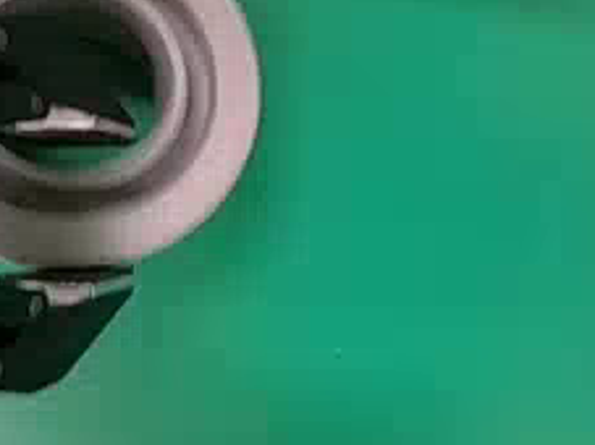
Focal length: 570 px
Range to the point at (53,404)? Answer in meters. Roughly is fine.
About 0.21 m
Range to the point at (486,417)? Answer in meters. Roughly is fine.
About 0.27 m
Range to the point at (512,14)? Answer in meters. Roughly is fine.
About 0.26 m
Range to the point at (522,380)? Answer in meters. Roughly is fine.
About 0.27 m
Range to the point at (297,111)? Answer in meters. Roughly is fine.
About 0.23 m
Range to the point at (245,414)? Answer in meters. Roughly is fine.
About 0.23 m
